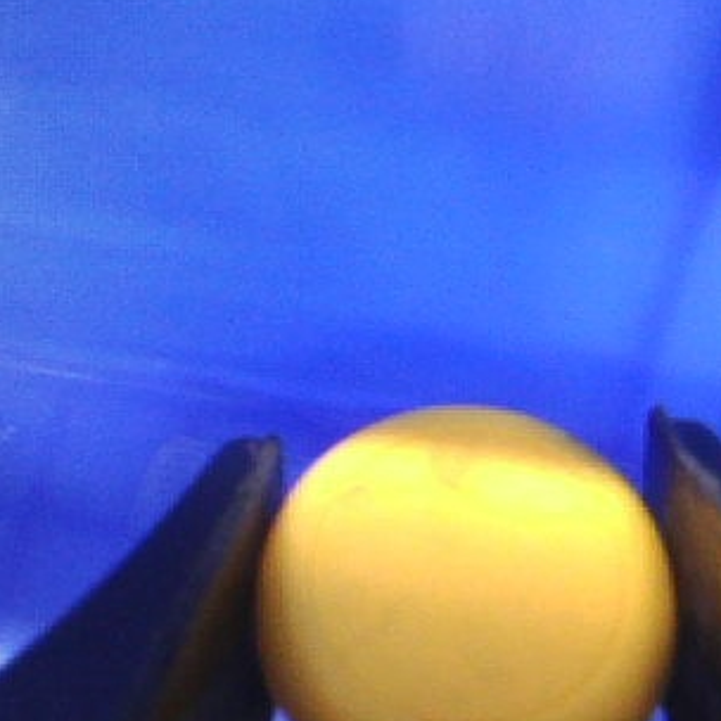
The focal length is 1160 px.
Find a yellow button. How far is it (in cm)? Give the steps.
Pixel: (468, 613)
Endpoints: (259, 601), (672, 601)
Apparent span = 672 − 259 = 413 px
Real span ≈ 3.3 cm
Distance from the camera = focal length × real span ÷ apparent span = 1160 × 3.3 ÷ 413 = 9.3 cm
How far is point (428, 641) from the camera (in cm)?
8.8
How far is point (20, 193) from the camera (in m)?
0.145
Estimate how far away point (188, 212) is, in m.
0.140
